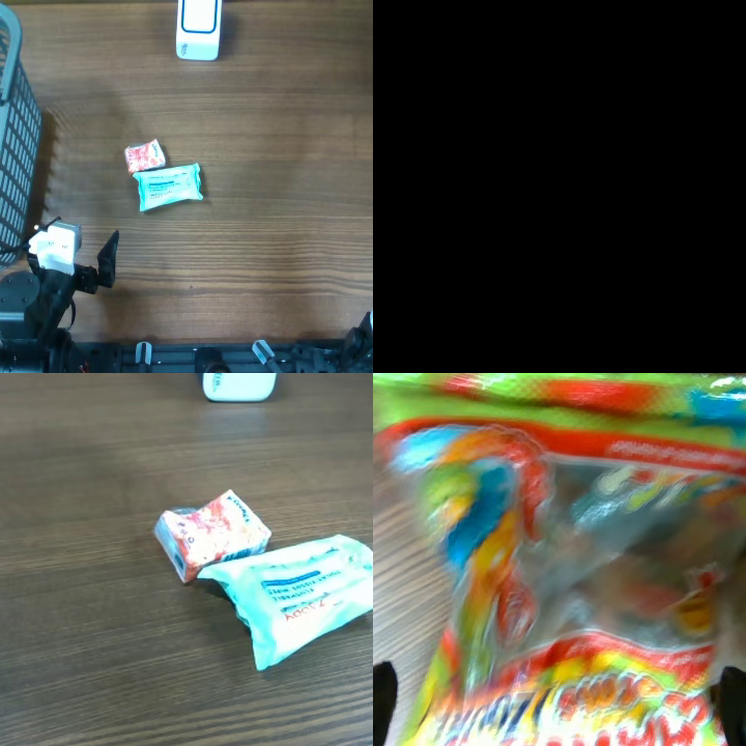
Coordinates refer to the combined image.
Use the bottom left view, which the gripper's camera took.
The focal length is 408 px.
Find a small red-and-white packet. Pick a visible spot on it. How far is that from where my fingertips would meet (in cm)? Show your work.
Where the fingertips would meet: pixel (183, 709), depth: about 9.5 cm
Small red-and-white packet: pixel (212, 533), depth: about 28.7 cm
Forward = object depth - fingertip depth = 28.7 - 9.5 = 19.2 cm
Right of the fingertips: about 1.8 cm
Down from the fingertips: about -5.6 cm
Total distance = sqrt(forward^2 + right^2 + down^2) = sqrt(19.2^2 + 1.8^2 + (-5.6)^2) = 20.1 cm
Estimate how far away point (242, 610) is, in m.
0.251
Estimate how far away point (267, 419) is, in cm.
46.7
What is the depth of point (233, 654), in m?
0.257
